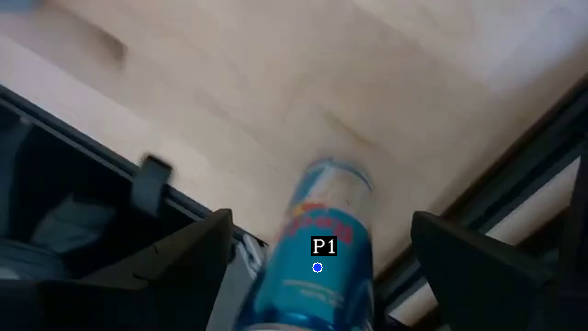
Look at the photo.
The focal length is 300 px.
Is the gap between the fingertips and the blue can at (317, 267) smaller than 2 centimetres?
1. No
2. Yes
1
